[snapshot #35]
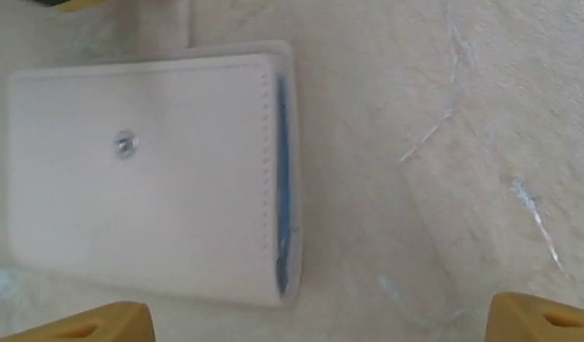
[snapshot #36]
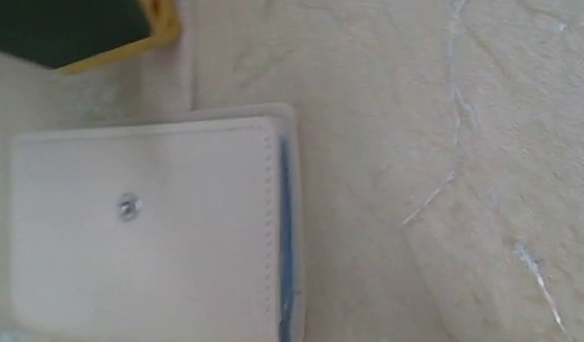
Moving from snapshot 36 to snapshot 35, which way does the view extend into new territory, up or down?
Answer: down
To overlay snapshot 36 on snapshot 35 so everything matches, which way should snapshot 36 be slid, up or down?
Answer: up
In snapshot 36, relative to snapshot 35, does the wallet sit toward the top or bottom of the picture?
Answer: bottom
